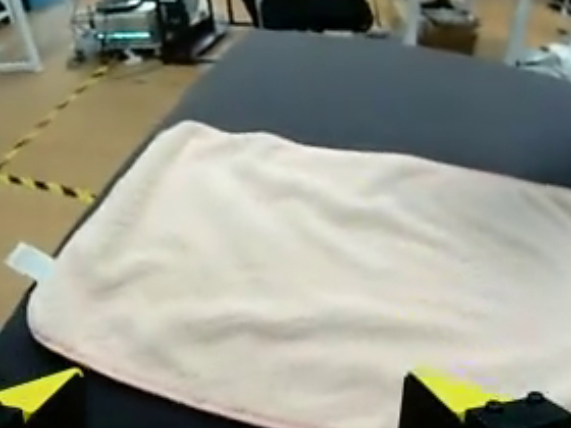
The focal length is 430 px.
How far apart are the towel at column 364, row 282 and the surface at column 74, row 206 in real space, point to point?
approx. 1.35m
Which has more distance from the camera: the surface at column 335, row 178 or the surface at column 49, row 131?
the surface at column 49, row 131
For the towel at column 364, row 282 and the surface at column 74, row 206, whose distance to the camera is larger?
the surface at column 74, row 206
Find the depth of the surface at column 62, row 72.
approx. 2.20m
I want the one farther from the camera, the surface at column 88, row 29 or the surface at column 27, row 1.
the surface at column 27, row 1
